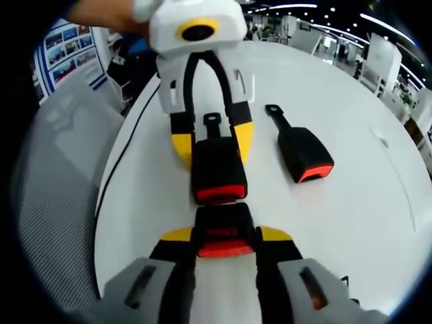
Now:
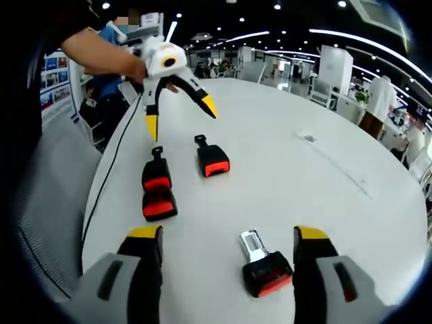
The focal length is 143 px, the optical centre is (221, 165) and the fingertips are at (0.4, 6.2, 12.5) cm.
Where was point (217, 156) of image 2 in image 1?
[314, 152]
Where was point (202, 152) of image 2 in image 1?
[287, 137]
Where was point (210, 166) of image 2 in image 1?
[310, 170]
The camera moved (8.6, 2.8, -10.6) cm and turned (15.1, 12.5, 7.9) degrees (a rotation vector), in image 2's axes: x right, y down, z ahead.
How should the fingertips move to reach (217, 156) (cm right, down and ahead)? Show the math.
Same point in image 1: (314, 152)
Lens distortion: too large to triangulate
Estimated depth ≈ 26.3 cm
Right of the camera ≈ -0.9 cm
Down from the camera ≈ -1.6 cm
Offset = (right, down, depth) - fingertips = (-0.9, -1.6, 26.3) - (0.4, 6.2, 12.5) = (-1.3, -7.8, 13.8) cm
Is that point where the fingertips would close? no
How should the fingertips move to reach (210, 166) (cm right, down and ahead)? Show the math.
Same point in image 1: (310, 170)
Lens distortion: too large to triangulate
Estimated depth ≈ 25.0 cm
Right of the camera = (x - centre x) · depth / focal length = (210 - 221) · 25.0 / 143 = -1.9 cm
Down from the camera = (y - centre y) · depth / focal length = (166 - 165) · 25.0 / 143 = 0.2 cm
Offset = (right, down, depth) - fingertips = (-1.9, 0.2, 25.0) - (0.4, 6.2, 12.5) = (-2.3, -6.0, 12.5) cm
Is that point where the fingertips would close? no
